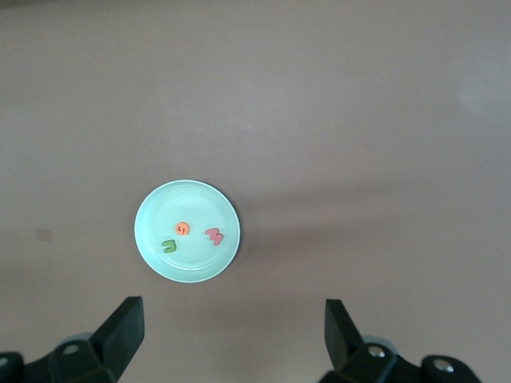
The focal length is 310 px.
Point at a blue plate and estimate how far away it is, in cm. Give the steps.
Location: (187, 223)
Edges: (135, 231), (239, 231)
Apparent size = 239 - 135 = 104 px
True size: about 19.8 cm
Distance from the camera = focal length * true size / apparent size = 310 * 19.8 / 104 = 59.0 cm
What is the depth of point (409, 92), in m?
0.559
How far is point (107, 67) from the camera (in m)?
0.568
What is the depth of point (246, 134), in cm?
57.7
